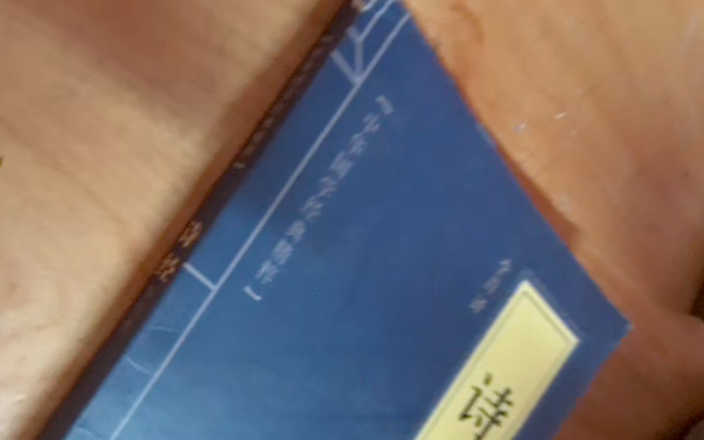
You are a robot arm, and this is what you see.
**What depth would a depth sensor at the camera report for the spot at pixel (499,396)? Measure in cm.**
18.5 centimetres or so.

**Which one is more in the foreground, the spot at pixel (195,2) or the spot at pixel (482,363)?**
The spot at pixel (195,2) is closer.

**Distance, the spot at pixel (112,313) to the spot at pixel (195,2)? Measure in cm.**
My estimate is 5.8 centimetres.

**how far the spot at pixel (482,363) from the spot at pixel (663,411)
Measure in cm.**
I'd say 18.0 centimetres.

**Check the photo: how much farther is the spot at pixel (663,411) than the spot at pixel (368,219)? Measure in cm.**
Estimated 17.6 centimetres.

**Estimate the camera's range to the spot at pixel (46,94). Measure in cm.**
The depth is 9.7 centimetres.

